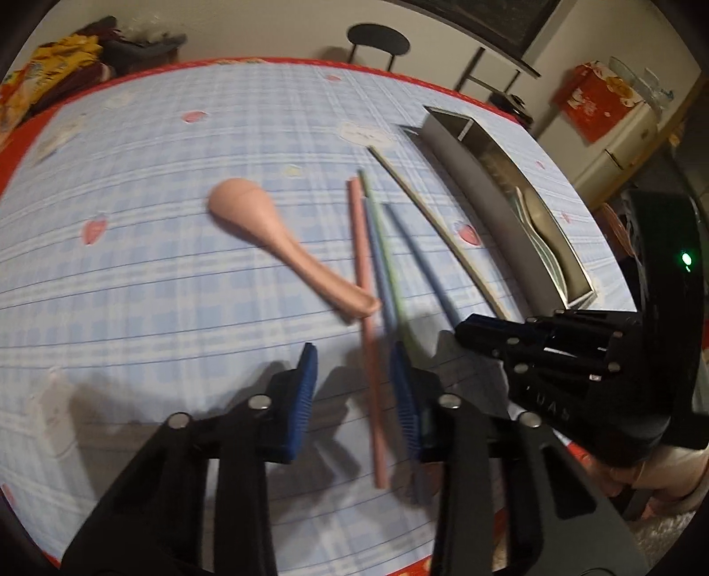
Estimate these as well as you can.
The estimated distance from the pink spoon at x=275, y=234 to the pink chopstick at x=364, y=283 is 7 cm.
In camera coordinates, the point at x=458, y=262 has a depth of 22 cm.
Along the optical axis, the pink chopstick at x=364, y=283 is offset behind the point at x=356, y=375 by 3 cm.
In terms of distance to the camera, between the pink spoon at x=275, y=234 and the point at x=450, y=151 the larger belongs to the point at x=450, y=151.
